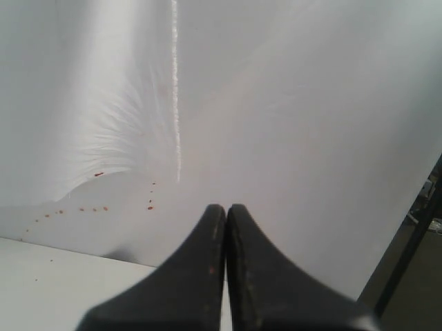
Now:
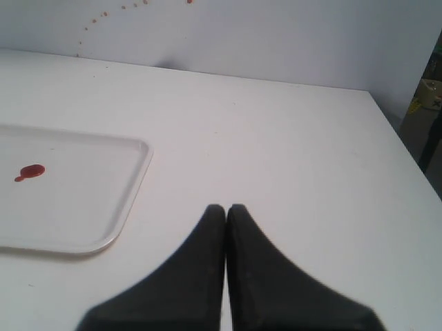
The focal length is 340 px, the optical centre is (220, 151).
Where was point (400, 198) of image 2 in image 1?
out of view
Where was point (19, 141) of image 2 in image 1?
out of view
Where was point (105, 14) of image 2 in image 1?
[60, 212]
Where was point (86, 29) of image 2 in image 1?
[37, 221]
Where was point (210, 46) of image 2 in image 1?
[164, 247]
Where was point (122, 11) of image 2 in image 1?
[79, 212]
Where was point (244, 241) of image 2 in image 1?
on the gripper
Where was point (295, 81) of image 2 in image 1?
hidden
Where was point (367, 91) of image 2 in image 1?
hidden
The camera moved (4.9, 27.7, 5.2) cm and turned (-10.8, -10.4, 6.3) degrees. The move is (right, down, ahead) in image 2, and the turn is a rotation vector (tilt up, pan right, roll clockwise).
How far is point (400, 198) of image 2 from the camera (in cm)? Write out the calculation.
Match in image 1: out of view, so can't triangulate
Depth ≈ 42.8 cm
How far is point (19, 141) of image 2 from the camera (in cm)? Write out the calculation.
Match in image 1: out of view, so can't triangulate
Depth ≈ 44.9 cm
